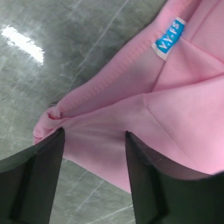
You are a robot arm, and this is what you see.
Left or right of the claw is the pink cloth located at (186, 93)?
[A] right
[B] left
A

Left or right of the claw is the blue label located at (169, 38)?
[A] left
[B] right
B

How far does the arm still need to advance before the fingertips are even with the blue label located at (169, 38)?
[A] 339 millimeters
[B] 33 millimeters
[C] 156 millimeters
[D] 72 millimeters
B

